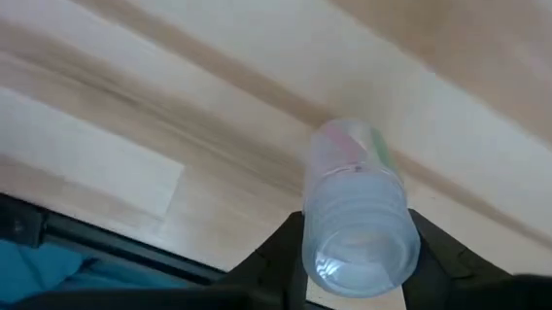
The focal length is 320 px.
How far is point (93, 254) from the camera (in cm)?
16.2
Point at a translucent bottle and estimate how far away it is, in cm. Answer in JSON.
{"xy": [362, 243], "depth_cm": 8.2}
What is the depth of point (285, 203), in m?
0.162
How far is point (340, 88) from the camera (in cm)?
13.1
